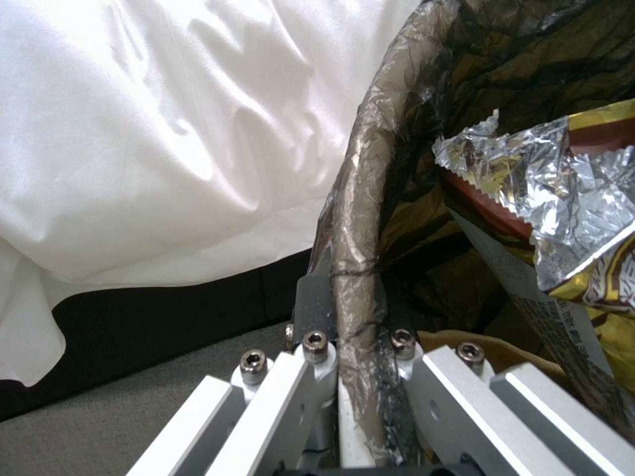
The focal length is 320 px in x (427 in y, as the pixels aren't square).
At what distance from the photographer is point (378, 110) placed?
0.370 feet

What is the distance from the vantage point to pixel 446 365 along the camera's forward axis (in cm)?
8.3

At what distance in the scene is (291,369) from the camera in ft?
0.282

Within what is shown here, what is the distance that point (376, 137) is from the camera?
111 millimetres

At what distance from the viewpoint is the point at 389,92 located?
0.114 m

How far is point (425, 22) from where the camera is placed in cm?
11.6

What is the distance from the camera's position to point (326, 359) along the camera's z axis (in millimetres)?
96
